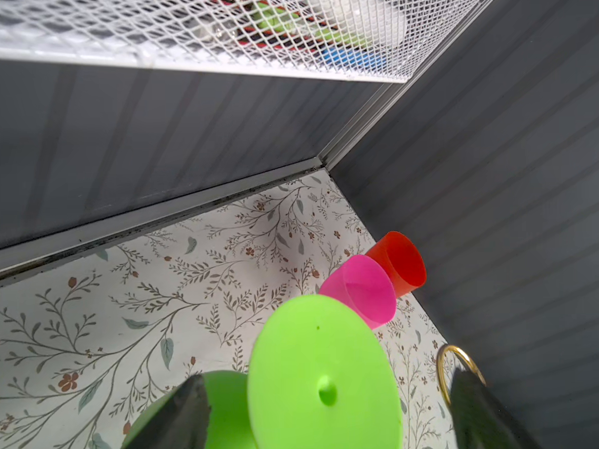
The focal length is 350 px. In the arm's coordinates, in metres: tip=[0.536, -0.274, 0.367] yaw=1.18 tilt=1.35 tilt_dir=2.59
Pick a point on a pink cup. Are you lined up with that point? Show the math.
Pink cup: pixel (358, 285)
Where the gripper would land, going straight down: (262, 431)
Offset right in the image ≈ 0.202 m
Offset up in the image ≈ 0.226 m
Image right, in the arm's axes = (cos(yaw), sin(yaw)) = (cos(1.18), sin(1.18)) = (0.381, 0.925)
Image up, in the arm's axes = (-sin(yaw), cos(yaw)) = (-0.925, 0.381)
Move = offset right * image right + offset up * image up = 0.202 * (0.381, 0.925) + 0.226 * (-0.925, 0.381) = (-0.132, 0.273) m
Target = tip + move = (0.536, -0.274) + (-0.132, 0.273) = (0.404, -0.001) m
Length of the move = sqrt((-0.132)^2 + 0.273^2) = 0.303 m
Lined up (within 0.02 m)? 0.303 >= 0.02, so no
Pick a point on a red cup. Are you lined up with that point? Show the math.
Red cup: pixel (385, 250)
Where the gripper would land, going straight down: (262, 431)
Offset right in the image ≈ 0.230 m
Offset up in the image ≈ 0.272 m
Image right, in the arm's axes = (cos(yaw), sin(yaw)) = (cos(1.18), sin(1.18)) = (0.381, 0.925)
Image up, in the arm's axes = (-sin(yaw), cos(yaw)) = (-0.925, 0.381)
Move = offset right * image right + offset up * image up = 0.230 * (0.381, 0.925) + 0.272 * (-0.925, 0.381) = (-0.164, 0.316) m
Target = tip + move = (0.536, -0.274) + (-0.164, 0.316) = (0.372, 0.042) m
Length of the move = sqrt((-0.164)^2 + 0.316^2) = 0.356 m
Lined up (within 0.02 m)? 0.356 >= 0.02, so no
